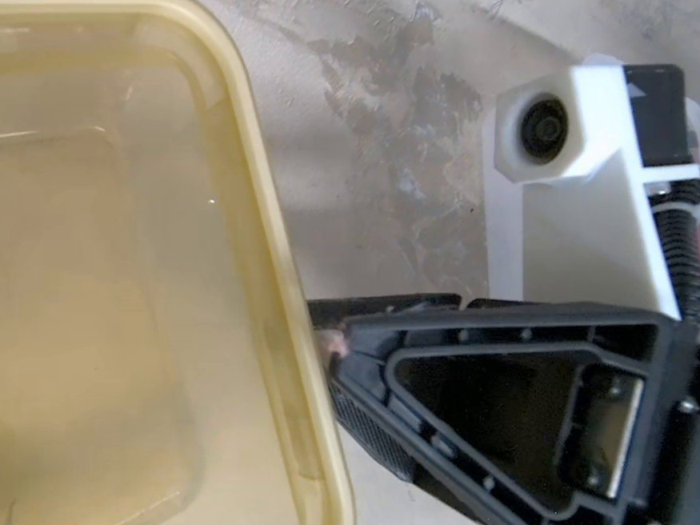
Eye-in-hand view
If I'm looking through this camera, how far away is the amber-yellow lunch box located at x=38, y=303?
A: 20 inches B: 11 inches C: 4 inches D: 6 inches
Answer: D
What's the distance to the surface at x=462, y=106 from the camera position?
A: 28 inches B: 14 inches
Answer: B
which one closer to camera, the surface at x=506, y=77 or the surface at x=567, y=353?
A: the surface at x=506, y=77 B: the surface at x=567, y=353
Answer: B
Answer this for the image: the surface at x=498, y=17 closer to the camera than the surface at x=629, y=249?
A: No B: Yes
Answer: A
Depth reading at the surface at x=521, y=365?
A: 7 inches B: 11 inches
Answer: A
